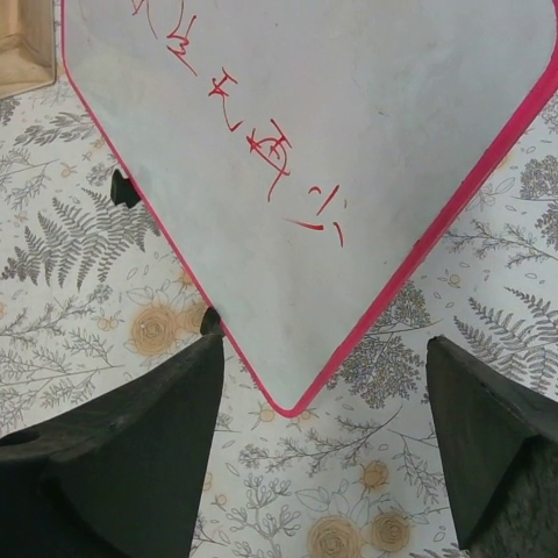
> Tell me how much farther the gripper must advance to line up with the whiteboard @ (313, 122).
~0.13m
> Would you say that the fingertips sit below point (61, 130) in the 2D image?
yes
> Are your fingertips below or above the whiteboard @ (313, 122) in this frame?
below
